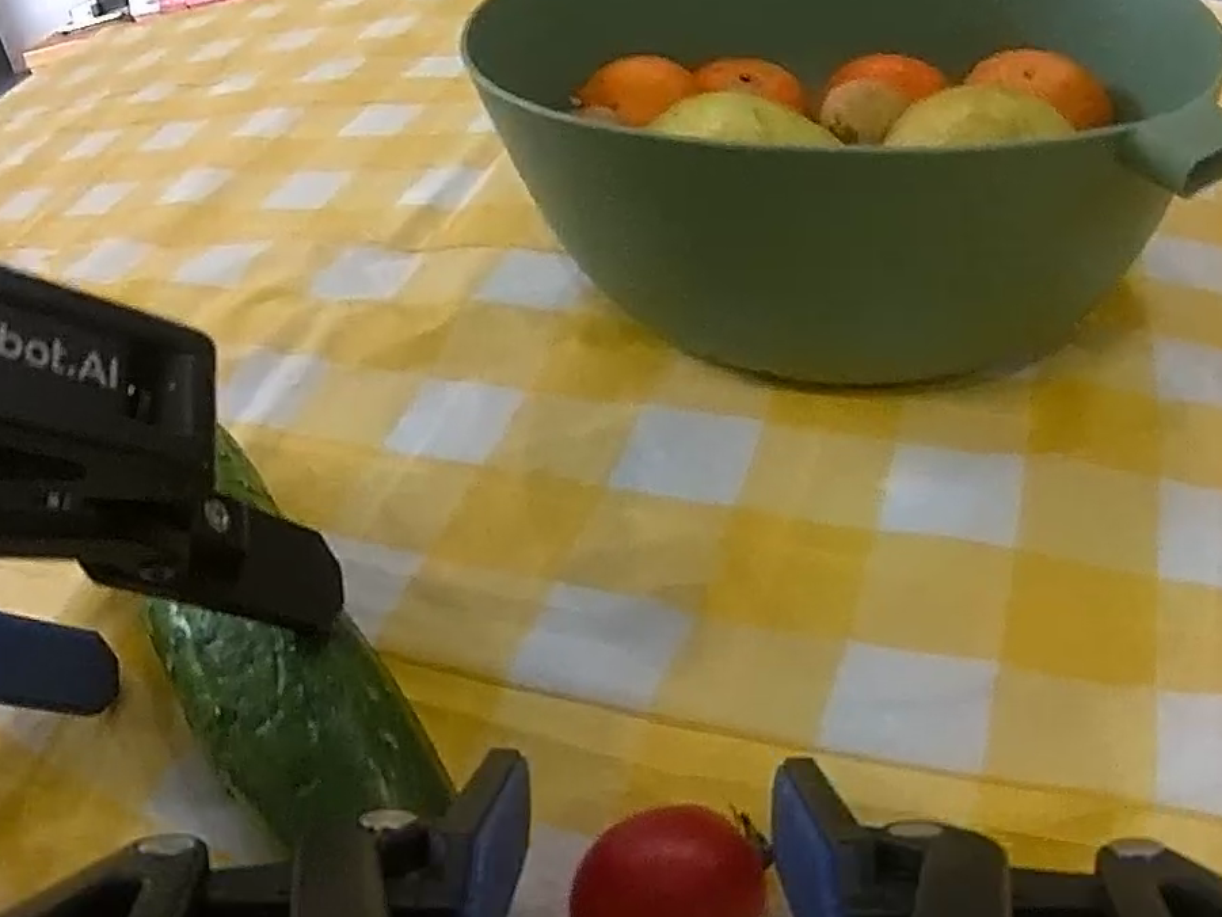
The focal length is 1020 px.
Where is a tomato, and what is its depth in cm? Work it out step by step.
Position in the image: (667, 910)
Opposite edges: (571, 884), (768, 903)
Size in pixels = √((768 - 571)² + (903 - 884)²) = 198 px
Physical size ≈ 2.7 cm
Distance from the camera = focal length · physical size / size in pixels = 1020 · 2.7 / 198 = 13.9 cm
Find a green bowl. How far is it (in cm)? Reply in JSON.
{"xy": [844, 280], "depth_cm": 19.4}
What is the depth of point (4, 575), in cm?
23.8
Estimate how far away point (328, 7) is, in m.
0.522
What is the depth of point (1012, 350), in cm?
22.3
